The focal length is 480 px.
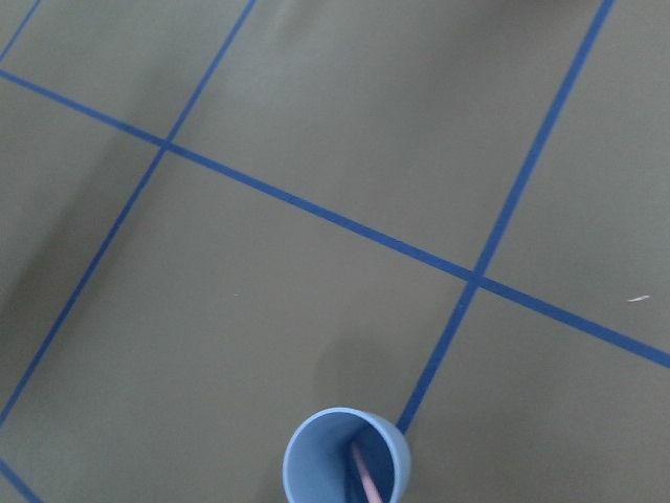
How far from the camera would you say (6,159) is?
681 mm

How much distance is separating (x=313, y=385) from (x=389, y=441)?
14.1 centimetres

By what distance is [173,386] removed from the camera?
487mm

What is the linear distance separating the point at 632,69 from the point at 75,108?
2.186ft

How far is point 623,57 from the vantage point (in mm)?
439

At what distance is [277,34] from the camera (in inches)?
22.98

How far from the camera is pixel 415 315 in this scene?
432 mm

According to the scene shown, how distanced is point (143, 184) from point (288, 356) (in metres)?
0.285

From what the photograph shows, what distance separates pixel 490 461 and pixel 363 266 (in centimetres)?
19.5

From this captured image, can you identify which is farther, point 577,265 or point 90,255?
point 90,255

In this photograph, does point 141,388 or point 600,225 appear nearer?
point 600,225

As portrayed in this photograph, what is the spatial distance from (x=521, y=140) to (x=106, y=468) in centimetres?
51.5

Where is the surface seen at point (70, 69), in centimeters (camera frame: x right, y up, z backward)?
(-38.2, 25.9, -69.5)

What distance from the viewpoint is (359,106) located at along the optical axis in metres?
0.515

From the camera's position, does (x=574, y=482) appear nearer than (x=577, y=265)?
Yes

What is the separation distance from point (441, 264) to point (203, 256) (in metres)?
0.253

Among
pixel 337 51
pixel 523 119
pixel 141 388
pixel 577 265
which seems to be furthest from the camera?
pixel 337 51

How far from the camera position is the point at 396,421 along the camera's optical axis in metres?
0.411

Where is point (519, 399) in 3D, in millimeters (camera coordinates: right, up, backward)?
(146, -119, -386)

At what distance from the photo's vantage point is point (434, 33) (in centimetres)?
51.2

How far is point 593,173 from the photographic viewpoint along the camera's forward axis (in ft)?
1.371

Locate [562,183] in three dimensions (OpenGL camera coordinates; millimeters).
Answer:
(198, 58, -424)

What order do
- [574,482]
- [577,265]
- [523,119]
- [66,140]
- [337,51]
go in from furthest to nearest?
[66,140]
[337,51]
[523,119]
[577,265]
[574,482]
